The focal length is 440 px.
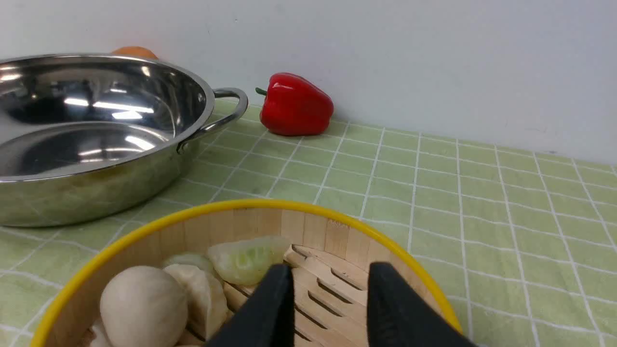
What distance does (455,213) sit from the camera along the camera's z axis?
43.0cm

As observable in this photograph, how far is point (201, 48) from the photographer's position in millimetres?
592

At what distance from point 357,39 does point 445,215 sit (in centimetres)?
24.3

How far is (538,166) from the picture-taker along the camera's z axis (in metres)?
0.525

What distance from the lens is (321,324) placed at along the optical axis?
0.946ft

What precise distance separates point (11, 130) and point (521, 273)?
52.7 cm

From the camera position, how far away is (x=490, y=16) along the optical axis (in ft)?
1.574

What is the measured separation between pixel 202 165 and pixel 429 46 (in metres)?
0.295

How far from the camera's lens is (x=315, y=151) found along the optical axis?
1.719 ft

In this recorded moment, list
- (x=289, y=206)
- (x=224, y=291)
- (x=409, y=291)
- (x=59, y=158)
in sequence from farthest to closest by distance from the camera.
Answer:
(x=59, y=158) → (x=289, y=206) → (x=224, y=291) → (x=409, y=291)

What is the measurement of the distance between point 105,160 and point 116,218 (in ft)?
0.387

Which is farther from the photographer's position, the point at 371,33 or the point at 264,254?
the point at 371,33

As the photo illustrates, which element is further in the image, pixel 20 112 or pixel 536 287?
pixel 20 112

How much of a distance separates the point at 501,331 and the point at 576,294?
83mm

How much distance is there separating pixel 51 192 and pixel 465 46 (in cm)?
43.9

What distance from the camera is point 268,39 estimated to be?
56.0 centimetres

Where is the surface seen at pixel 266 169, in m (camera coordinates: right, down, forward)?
(-0.056, -0.013, 0.479)

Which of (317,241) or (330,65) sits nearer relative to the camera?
(317,241)

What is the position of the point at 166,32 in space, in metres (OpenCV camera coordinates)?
(-0.204, -0.201, 0.591)

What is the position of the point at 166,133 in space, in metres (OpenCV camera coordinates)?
(-0.172, -0.054, 0.498)

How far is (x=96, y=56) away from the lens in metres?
0.500

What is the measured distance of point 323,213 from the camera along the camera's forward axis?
13.38 inches

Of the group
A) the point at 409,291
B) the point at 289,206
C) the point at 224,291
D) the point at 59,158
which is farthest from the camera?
the point at 59,158
